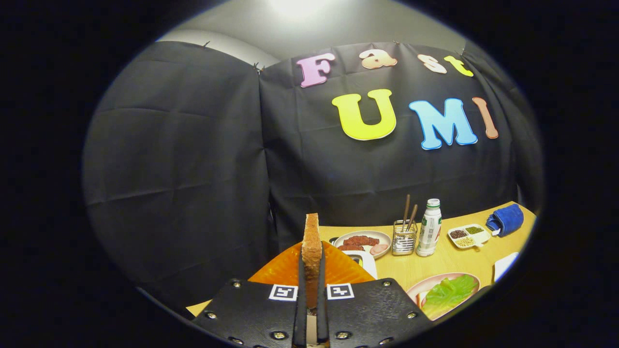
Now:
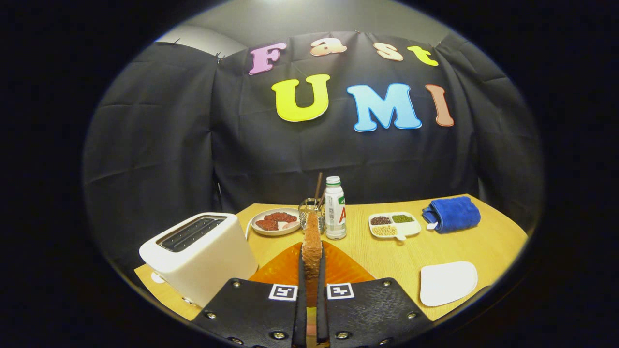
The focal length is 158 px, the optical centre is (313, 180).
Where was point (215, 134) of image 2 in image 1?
[270, 151]
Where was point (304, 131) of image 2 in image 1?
[374, 150]
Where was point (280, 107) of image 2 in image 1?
[345, 123]
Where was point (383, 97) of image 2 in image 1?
[442, 114]
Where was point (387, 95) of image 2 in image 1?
[445, 111]
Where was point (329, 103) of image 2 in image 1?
[396, 120]
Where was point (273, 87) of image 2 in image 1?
[334, 101]
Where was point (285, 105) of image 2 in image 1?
[350, 121]
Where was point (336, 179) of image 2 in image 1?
[436, 201]
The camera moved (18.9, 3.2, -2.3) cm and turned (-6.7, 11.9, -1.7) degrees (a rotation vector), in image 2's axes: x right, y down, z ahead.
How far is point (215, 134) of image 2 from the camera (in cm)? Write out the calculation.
Same point in image 1: (270, 151)
Lens distortion: too large to triangulate
Depth ≈ 77.3 cm
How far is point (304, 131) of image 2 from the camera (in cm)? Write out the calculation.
Same point in image 1: (374, 150)
Lens distortion: too large to triangulate
Depth ≈ 70.7 cm
